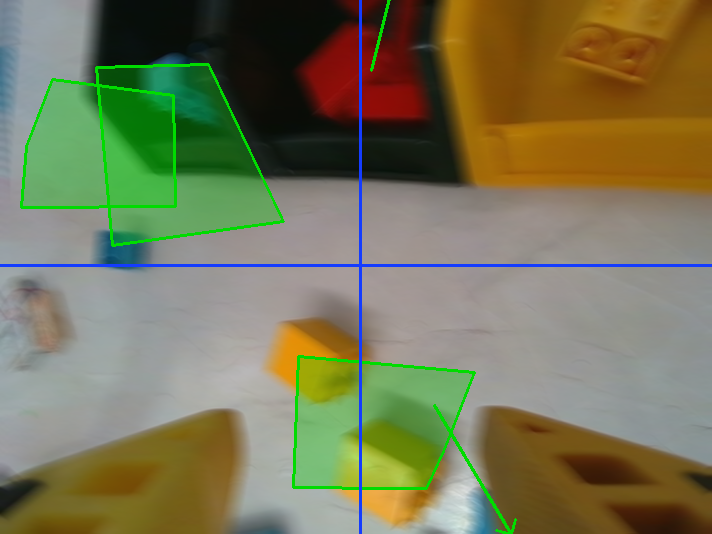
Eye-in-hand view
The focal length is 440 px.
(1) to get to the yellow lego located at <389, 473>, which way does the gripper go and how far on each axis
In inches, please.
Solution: right: 0.7 inches, down: 4.2 inches and forward: 2.9 inches
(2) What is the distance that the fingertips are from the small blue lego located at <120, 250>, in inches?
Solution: 13.0 inches
